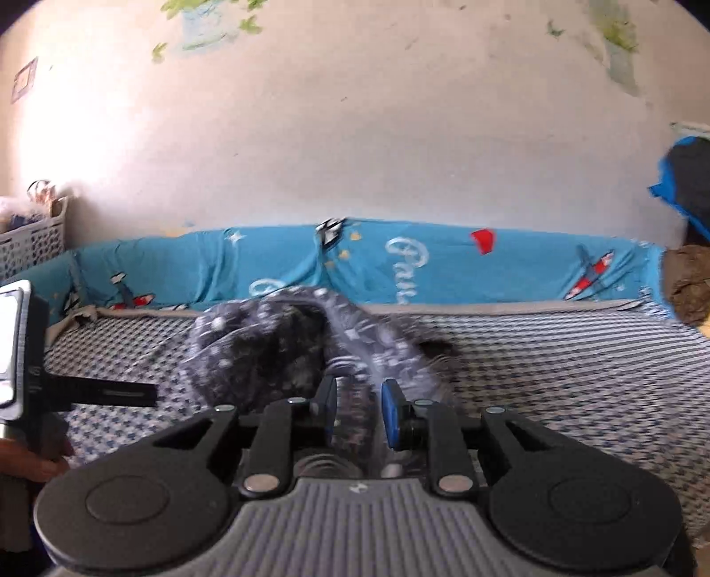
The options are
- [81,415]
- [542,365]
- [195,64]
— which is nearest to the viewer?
[81,415]

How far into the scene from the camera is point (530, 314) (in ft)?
2.078

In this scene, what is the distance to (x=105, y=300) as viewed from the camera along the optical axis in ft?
2.180

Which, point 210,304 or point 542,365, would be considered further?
point 210,304

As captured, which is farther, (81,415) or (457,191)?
(457,191)

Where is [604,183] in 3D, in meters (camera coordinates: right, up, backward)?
(0.684, 0.344, -0.680)

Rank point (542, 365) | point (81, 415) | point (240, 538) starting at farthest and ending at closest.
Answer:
point (542, 365), point (81, 415), point (240, 538)

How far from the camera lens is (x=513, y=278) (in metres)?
0.645

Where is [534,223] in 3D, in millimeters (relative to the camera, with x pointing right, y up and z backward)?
(440, 212, -724)

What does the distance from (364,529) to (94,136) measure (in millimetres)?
1063

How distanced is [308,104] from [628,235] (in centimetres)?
94.4

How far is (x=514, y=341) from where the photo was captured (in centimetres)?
54.3

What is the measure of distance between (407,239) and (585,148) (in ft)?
1.908

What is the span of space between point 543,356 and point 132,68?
116.8cm

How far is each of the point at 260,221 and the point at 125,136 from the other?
47.0cm

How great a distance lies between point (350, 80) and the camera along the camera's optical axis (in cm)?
60.9

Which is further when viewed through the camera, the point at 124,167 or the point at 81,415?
the point at 124,167

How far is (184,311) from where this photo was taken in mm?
637

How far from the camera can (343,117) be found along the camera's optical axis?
0.643 meters

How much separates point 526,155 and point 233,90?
708 mm

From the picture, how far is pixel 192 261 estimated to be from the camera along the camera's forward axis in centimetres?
65.5

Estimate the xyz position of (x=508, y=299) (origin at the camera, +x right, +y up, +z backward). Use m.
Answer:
(0.318, 0.019, -0.648)

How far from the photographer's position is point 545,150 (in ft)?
2.164
